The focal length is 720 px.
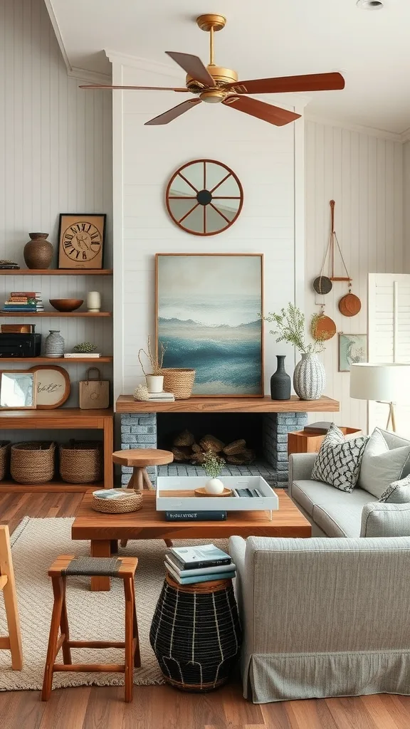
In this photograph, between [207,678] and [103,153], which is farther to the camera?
[103,153]

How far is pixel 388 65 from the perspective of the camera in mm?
5137

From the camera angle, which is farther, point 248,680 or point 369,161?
point 369,161

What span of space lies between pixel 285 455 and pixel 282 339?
0.97m

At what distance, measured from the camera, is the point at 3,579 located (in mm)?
2846

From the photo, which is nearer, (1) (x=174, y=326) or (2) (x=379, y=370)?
(2) (x=379, y=370)

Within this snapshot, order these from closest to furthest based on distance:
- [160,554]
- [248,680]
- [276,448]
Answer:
[248,680], [160,554], [276,448]

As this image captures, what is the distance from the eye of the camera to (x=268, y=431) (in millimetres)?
6195

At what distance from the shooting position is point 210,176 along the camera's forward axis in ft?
19.5

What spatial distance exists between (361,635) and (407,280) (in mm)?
4177

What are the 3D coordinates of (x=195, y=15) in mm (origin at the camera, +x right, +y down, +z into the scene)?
(-62, -2264, 4641)

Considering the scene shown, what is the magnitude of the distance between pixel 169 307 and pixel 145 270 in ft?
1.19

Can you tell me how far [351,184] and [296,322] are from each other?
1.52 metres

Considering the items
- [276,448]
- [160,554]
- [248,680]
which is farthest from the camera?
[276,448]

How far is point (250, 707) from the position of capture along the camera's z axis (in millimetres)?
2592

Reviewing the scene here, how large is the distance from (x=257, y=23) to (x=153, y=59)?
133cm

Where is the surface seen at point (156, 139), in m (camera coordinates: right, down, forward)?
(-0.40, -1.86, 5.92)

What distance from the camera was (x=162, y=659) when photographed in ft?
8.79

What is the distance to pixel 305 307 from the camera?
6.56 m

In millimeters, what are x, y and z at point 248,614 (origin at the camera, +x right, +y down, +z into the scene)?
(161, 918, 2625)

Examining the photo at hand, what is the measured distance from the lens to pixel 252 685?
261cm

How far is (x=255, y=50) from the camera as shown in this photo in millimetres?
5168

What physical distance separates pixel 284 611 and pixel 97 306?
160 inches
